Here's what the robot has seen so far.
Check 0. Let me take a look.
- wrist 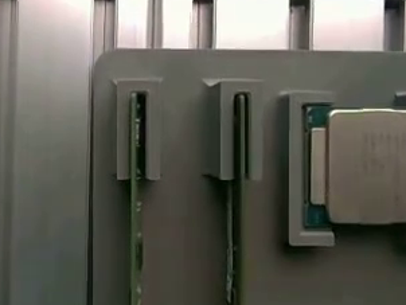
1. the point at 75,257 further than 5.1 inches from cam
yes
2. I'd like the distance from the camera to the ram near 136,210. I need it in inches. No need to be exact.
~7 inches
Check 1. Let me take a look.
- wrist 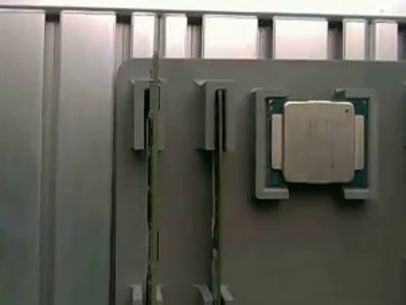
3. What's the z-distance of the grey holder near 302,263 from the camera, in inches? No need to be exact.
~12 inches
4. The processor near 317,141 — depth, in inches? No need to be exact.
~11 inches
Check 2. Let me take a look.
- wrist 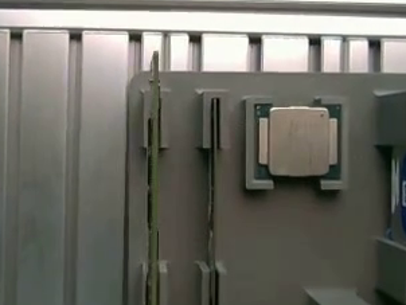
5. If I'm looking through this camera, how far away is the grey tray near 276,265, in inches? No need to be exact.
~14 inches
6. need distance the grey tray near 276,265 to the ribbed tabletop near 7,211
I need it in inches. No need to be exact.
~7 inches
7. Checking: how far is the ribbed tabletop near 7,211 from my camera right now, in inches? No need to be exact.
~13 inches
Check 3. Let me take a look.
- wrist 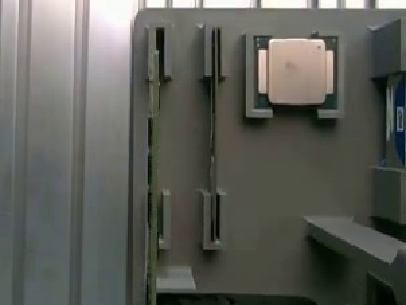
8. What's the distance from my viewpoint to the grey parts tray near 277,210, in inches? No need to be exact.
~15 inches
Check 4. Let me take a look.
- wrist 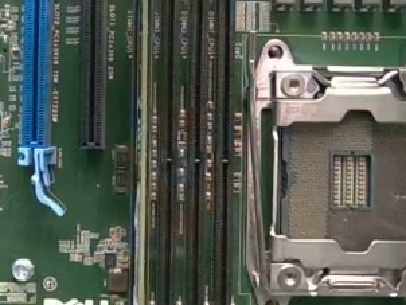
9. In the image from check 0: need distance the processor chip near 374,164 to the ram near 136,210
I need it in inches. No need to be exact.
~4 inches
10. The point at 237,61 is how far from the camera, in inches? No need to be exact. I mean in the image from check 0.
~8 inches
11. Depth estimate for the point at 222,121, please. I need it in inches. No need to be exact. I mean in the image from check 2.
~13 inches
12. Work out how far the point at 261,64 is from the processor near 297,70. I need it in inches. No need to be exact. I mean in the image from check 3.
~1 inch
